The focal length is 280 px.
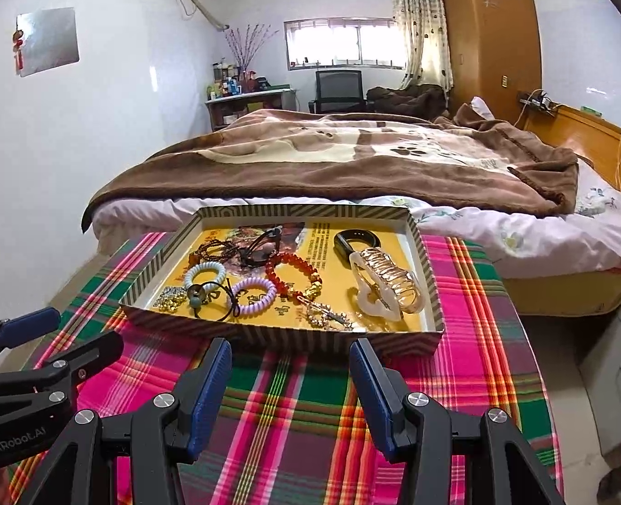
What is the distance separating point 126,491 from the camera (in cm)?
11.9

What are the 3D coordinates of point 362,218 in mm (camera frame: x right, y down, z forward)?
(77, -50, 410)

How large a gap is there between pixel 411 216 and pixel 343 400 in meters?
0.262

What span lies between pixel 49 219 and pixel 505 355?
1620mm

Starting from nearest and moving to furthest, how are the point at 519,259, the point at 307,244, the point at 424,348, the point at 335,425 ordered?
the point at 335,425
the point at 424,348
the point at 307,244
the point at 519,259

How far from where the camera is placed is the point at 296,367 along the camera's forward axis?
229 mm

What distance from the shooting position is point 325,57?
7.486 feet

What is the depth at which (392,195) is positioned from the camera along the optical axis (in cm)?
61.4

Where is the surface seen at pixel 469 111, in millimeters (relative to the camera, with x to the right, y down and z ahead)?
(1083, -964, 1505)

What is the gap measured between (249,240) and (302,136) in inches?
29.77

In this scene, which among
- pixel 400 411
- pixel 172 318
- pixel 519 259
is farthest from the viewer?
pixel 519 259

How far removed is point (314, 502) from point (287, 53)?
300.2 cm

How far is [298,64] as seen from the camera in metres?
2.342

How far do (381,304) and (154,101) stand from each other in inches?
81.55

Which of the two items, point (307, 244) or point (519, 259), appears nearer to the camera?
point (307, 244)

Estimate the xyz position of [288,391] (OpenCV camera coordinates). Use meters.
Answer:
(-0.017, 0.113, 0.210)

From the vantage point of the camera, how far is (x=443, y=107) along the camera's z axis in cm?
204.0

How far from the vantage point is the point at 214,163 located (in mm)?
838

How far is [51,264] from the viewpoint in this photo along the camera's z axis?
36.79 inches

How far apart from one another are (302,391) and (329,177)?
0.613 meters

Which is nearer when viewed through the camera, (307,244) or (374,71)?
(307,244)

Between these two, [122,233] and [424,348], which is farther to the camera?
[122,233]

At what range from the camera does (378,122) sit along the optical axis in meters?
1.595
